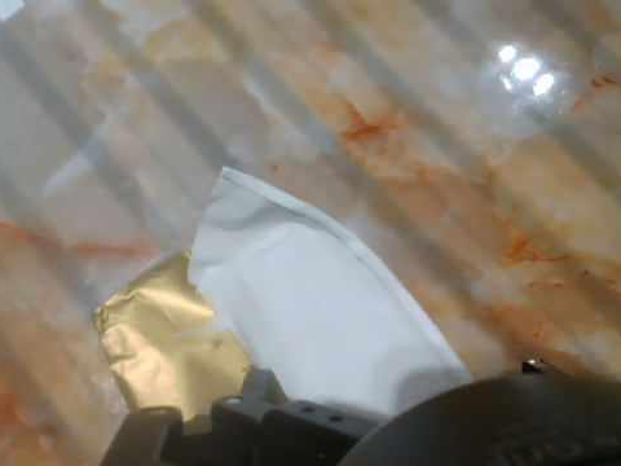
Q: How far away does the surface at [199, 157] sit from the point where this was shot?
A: 0.286 m
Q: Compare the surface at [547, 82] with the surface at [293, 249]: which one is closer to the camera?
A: the surface at [293, 249]
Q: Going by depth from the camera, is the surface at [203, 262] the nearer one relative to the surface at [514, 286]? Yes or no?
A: yes
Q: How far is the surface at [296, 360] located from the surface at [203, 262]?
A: 0.051 m
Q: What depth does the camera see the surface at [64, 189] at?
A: 0.281 m
